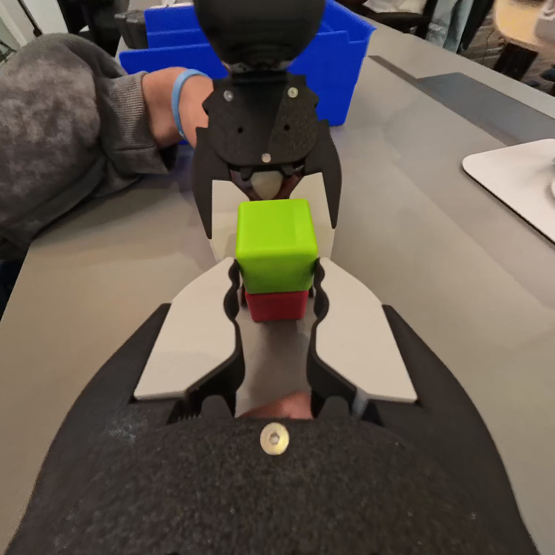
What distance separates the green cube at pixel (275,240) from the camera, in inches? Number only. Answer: 5
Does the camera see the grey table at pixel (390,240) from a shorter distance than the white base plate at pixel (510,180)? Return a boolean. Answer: true
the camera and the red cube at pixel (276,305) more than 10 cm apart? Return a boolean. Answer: true
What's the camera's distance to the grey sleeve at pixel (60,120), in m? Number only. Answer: 0.20
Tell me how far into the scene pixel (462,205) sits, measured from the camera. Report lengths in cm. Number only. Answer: 25
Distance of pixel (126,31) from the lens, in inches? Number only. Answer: 23
